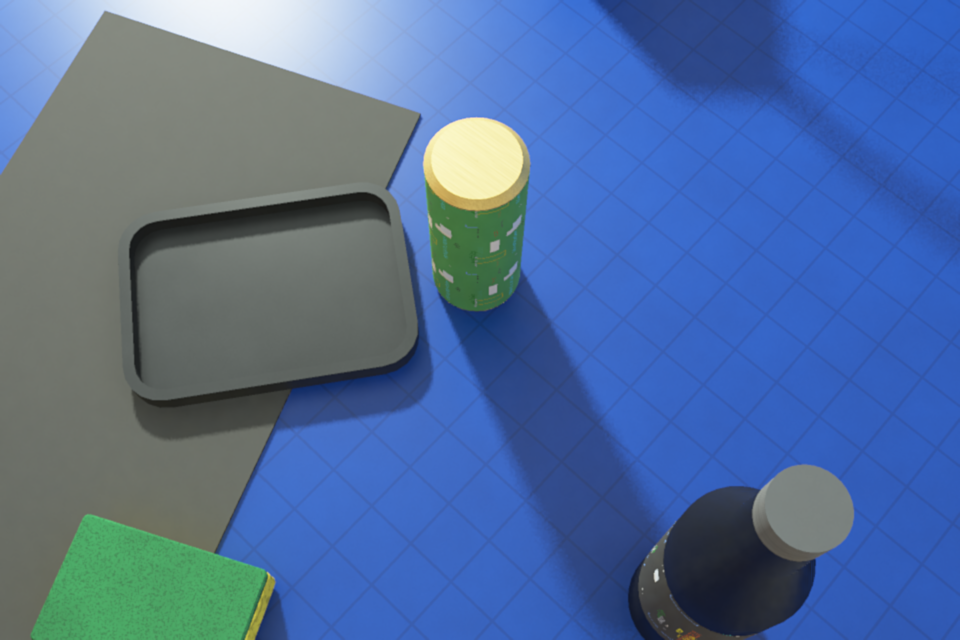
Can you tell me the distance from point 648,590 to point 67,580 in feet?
0.968

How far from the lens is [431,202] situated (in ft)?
1.746

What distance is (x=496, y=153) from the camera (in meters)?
0.521

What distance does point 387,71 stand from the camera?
0.700m

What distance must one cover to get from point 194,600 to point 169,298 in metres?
0.185

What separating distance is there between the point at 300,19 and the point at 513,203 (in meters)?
0.280

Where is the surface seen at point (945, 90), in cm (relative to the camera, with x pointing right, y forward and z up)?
(30.7, 69.6, 15.1)

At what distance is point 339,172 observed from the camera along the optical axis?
2.188 ft

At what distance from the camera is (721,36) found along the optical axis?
71.2 centimetres

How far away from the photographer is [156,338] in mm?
620

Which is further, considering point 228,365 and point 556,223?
point 556,223

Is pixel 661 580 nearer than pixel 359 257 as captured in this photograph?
Yes

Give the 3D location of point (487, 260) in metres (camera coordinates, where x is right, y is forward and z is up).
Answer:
(0.004, 0.566, 0.032)

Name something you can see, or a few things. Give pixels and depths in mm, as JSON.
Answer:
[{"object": "bottle", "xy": [740, 558], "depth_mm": 397}, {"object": "can", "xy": [476, 211], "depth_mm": 514}]

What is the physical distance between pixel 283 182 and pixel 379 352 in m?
0.132

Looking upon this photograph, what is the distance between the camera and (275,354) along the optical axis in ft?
2.023

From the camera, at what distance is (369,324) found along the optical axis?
62.4cm

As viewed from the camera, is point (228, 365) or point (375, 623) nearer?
point (375, 623)
